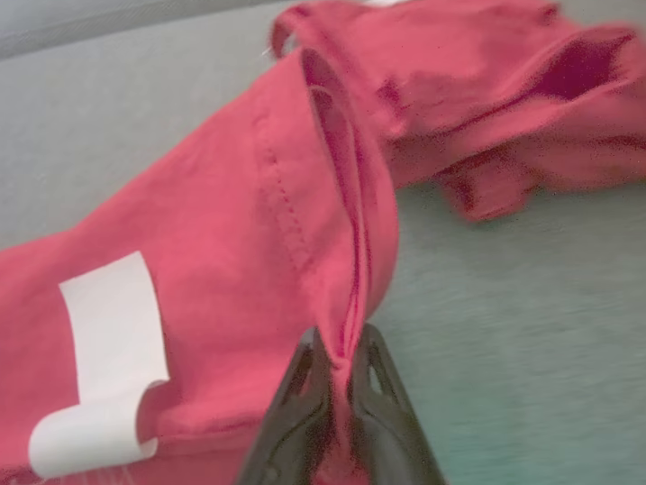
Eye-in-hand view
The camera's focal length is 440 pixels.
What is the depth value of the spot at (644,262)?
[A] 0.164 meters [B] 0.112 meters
[A] 0.164 meters

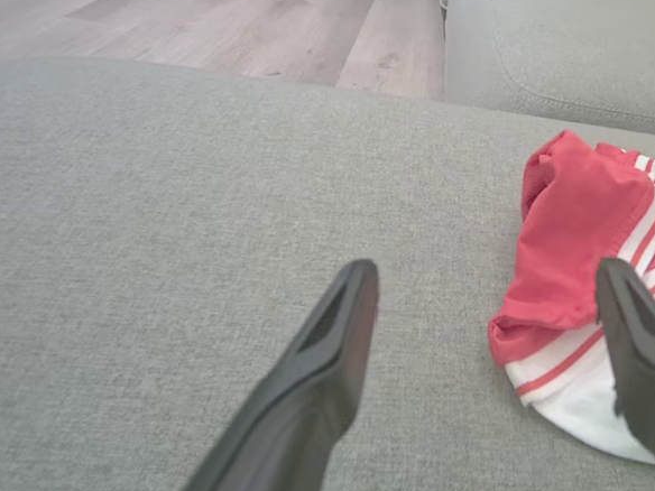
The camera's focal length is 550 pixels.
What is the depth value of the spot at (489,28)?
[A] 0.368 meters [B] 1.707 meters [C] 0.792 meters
[C] 0.792 meters

